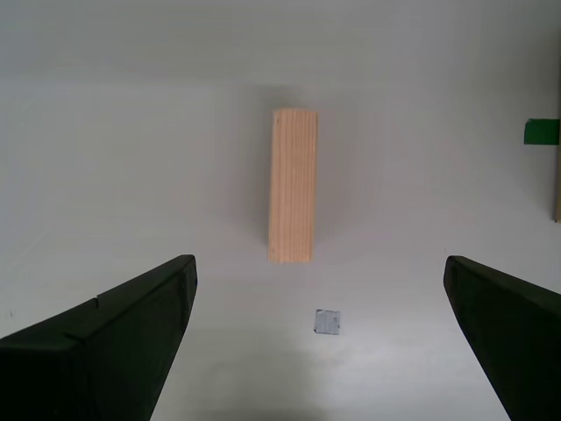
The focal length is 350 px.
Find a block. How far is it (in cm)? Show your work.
Position in the image: (294, 126)
Edge pixels: (290, 261), (296, 108)
Apparent size = sqrt((296 - 290)^2 + (261 - 108)^2) = 153 px
Real size ≈ 12.0 cm
Depth = focal length * real size / apparent size = 350 * 12.0 / 153 = 27.5 cm
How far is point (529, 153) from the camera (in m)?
0.333
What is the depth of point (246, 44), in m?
0.328
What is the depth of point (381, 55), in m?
0.329
